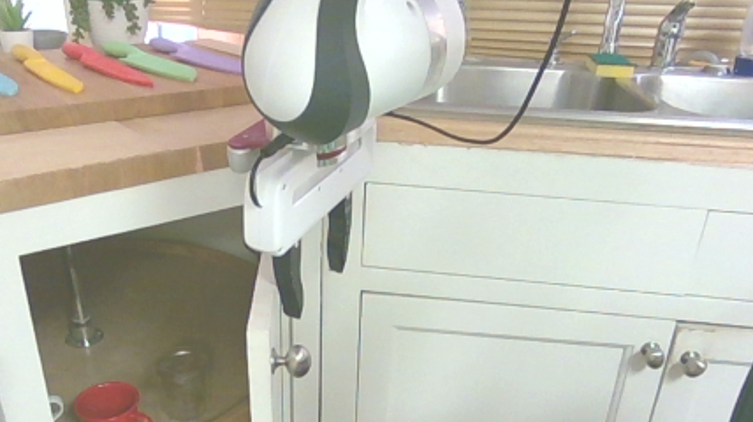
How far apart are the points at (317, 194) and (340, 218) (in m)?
0.09
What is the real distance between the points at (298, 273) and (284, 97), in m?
0.24
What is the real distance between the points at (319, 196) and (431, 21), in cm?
20.1
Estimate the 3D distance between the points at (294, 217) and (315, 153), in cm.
5.9
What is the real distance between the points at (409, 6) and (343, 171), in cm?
21.6
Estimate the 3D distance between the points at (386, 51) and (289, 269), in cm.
25.3
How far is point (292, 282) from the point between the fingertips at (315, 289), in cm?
7.0
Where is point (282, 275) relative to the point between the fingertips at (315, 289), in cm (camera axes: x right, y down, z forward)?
-3.1, -1.4, -6.6
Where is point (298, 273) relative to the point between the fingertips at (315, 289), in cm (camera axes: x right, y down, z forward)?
-1.5, -1.6, -7.1
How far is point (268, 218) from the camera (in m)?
0.57
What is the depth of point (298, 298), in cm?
67.0
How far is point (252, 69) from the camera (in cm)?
45.4
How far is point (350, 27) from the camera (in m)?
0.42
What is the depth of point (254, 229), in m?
0.58
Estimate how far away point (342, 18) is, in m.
0.41
